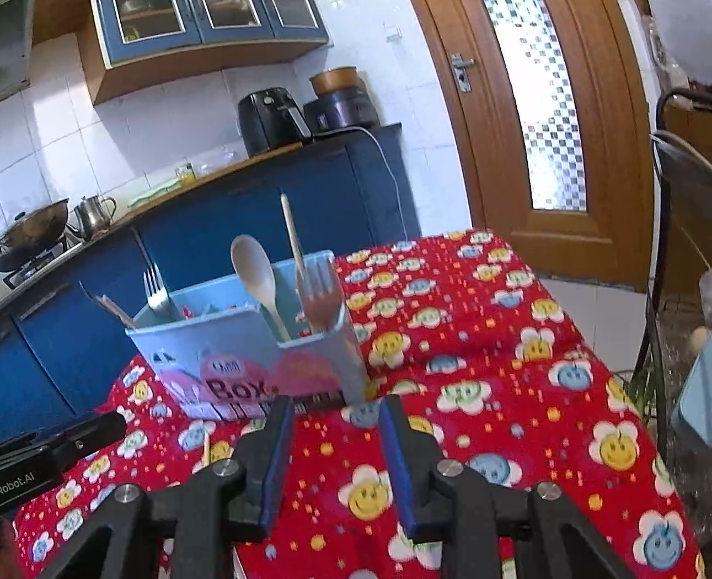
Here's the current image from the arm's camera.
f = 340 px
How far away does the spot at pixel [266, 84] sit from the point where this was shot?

about 147.3 cm

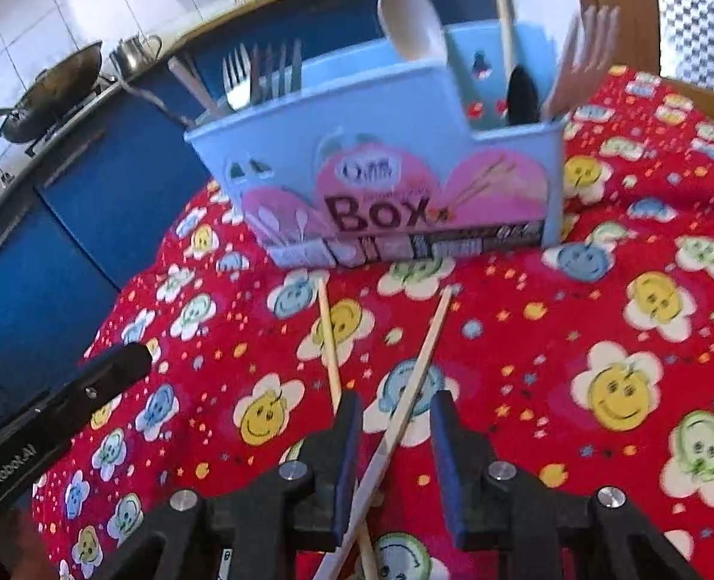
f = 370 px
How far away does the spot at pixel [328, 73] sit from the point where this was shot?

about 18.4 cm

